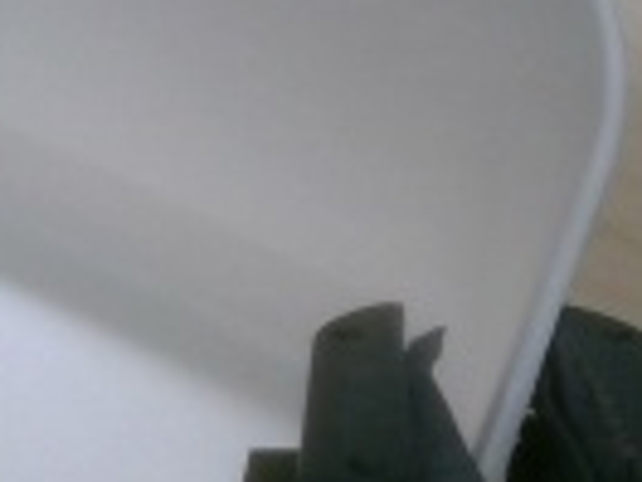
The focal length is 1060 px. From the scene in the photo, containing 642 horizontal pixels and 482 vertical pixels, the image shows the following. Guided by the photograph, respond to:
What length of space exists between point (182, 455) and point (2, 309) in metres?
0.059

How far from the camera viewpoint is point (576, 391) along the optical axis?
0.086 meters

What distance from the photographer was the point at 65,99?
0.761 ft

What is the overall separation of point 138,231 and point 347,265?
0.056 metres

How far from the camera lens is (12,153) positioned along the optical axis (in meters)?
0.251

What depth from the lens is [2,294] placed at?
0.264 meters

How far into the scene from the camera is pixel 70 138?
23.9 centimetres

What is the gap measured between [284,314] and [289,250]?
0.74 inches

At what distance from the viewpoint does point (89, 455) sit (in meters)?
0.244

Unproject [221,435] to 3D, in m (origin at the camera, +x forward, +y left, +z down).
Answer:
(0.245, 0.023, 0.046)

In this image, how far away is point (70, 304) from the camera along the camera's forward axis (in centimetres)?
26.0

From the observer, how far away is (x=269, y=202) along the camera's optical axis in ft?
0.725

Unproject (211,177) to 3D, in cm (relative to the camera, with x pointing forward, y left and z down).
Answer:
(22.5, 2.3, -1.3)

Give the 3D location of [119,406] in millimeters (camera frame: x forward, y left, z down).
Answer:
(249, 47, 39)

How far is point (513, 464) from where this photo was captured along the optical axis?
0.092 metres
